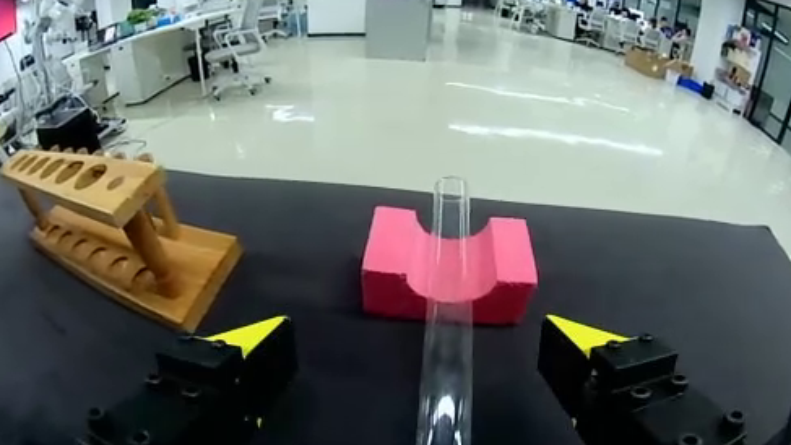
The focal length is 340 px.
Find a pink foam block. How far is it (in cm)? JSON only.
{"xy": [400, 276], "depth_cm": 14.8}
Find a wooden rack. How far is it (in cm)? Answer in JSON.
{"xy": [158, 265], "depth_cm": 13.0}
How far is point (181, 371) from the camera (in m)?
0.062
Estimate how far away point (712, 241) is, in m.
0.235
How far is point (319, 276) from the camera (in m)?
0.183
